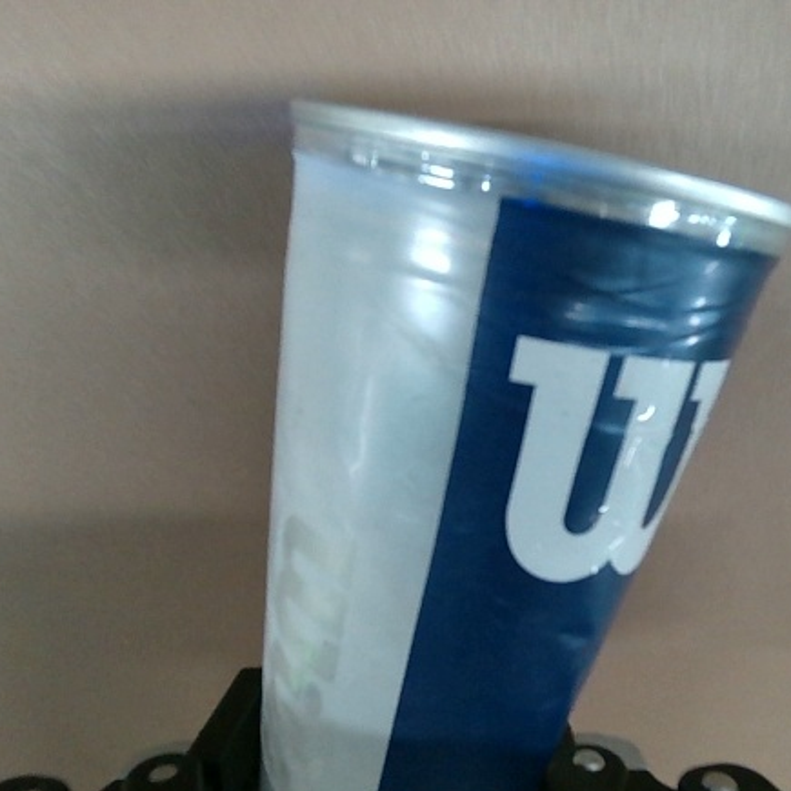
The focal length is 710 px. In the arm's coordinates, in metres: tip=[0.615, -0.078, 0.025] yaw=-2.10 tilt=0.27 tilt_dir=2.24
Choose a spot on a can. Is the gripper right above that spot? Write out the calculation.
Can: pixel (515, 310)
Where the gripper would land: (410, 618)
Offset right in the picture: about 0.026 m
Offset up in the picture: about 0.098 m
Picture right, in the arm's axes = (cos(yaw), sin(yaw)) = (cos(-2.10), sin(-2.10)) = (-0.505, -0.863)
Picture up, in the arm's axes = (-sin(yaw), cos(yaw)) = (0.863, -0.505)
Move = offset right * picture right + offset up * picture up = 0.026 * (-0.505, -0.863) + 0.098 * (0.863, -0.505) = (0.071, -0.072) m
Target = tip + move = (0.615, -0.078) + (0.071, -0.072) = (0.686, -0.150) m
Distance to move = sqrt(0.071^2 + (-0.072)^2) = 0.101 m
Lined up (within 0.02 m)? 0.101 >= 0.02, so no
